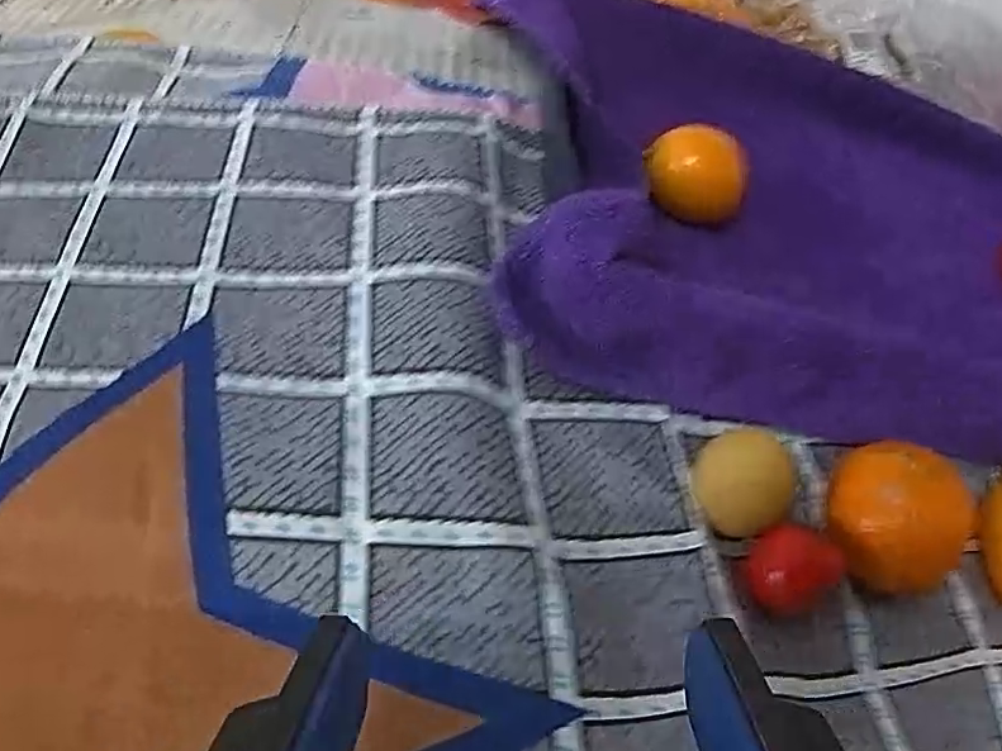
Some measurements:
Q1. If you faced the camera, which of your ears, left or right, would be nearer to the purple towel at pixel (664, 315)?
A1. Left

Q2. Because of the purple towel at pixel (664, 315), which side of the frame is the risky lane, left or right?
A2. Right

